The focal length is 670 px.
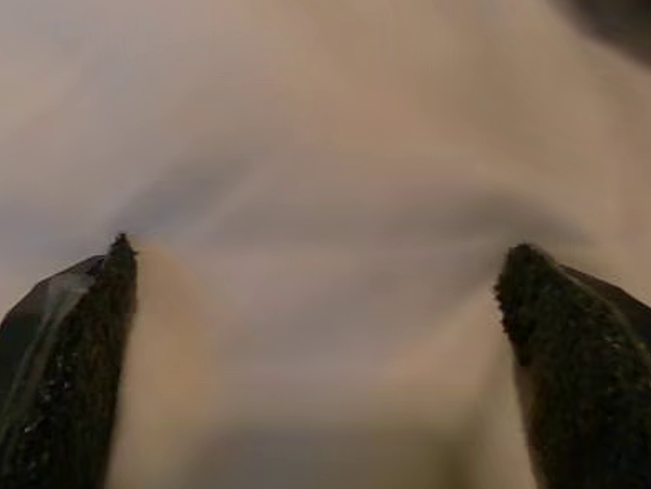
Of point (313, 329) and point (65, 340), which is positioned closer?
point (65, 340)

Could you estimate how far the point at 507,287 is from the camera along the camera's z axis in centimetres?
10.8

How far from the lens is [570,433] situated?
3.64 inches

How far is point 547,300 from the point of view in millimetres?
99

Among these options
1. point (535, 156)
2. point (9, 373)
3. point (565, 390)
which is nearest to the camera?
point (9, 373)

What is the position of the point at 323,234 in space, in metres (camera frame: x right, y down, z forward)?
(0.000, -0.002, 0.116)

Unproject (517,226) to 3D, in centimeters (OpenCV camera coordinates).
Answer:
(3.2, -0.3, 11.7)

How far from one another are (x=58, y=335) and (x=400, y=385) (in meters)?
0.053

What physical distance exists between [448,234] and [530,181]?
0.67 inches

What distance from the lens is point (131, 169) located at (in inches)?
4.28

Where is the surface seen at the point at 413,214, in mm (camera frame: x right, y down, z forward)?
(15, -5, 115)

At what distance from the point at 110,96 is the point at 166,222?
24mm

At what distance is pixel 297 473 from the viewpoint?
0.118 metres

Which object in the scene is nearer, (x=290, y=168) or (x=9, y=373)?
(x=9, y=373)

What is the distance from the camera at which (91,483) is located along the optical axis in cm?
8.6

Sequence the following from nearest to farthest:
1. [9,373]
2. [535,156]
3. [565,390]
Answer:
1. [9,373]
2. [565,390]
3. [535,156]

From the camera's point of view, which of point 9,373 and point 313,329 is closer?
point 9,373

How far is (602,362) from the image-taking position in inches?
3.39

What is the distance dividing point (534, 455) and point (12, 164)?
0.093 meters

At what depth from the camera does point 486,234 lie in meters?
0.116

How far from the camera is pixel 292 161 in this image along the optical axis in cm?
11.2

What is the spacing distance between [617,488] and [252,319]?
0.175 feet

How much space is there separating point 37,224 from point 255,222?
0.125 ft
